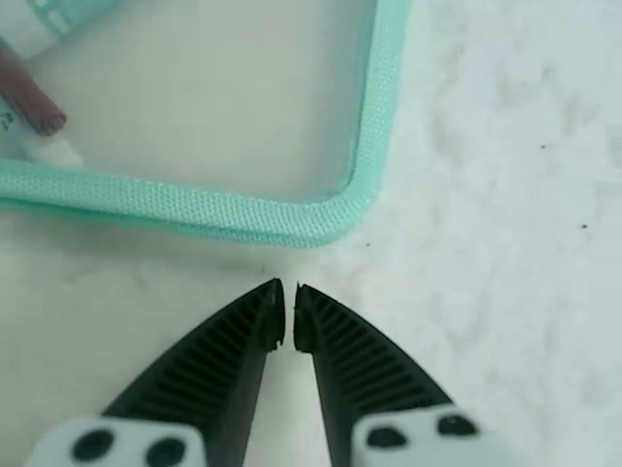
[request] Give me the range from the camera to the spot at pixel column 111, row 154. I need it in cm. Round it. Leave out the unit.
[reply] 16
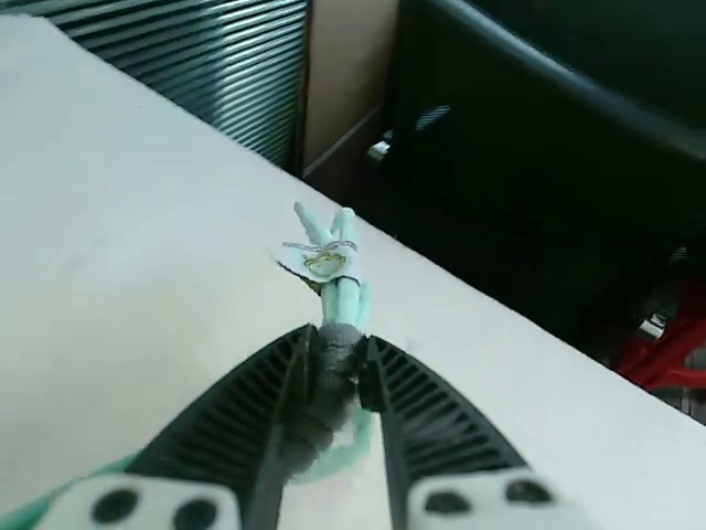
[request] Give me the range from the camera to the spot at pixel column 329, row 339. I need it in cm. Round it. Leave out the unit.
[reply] 14
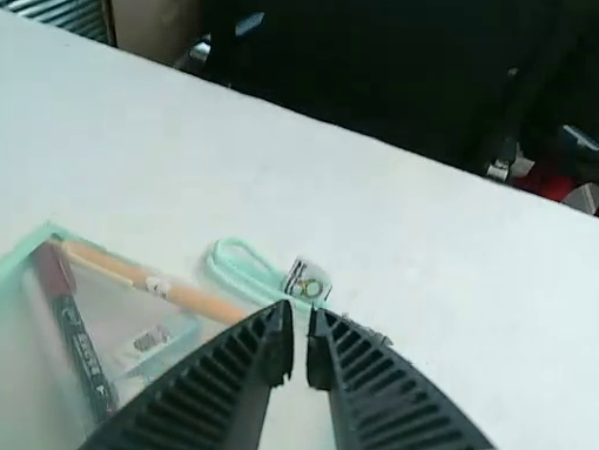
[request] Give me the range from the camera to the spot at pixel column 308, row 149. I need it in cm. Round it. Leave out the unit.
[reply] 46
